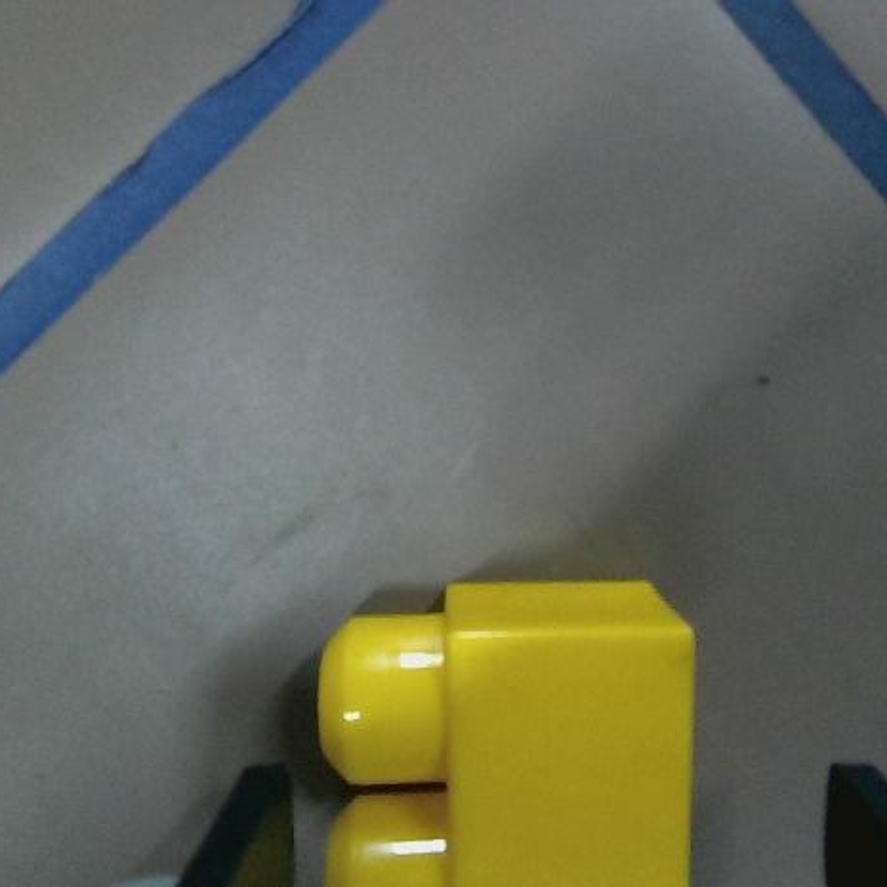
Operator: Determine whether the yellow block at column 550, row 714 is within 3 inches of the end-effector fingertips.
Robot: Yes.
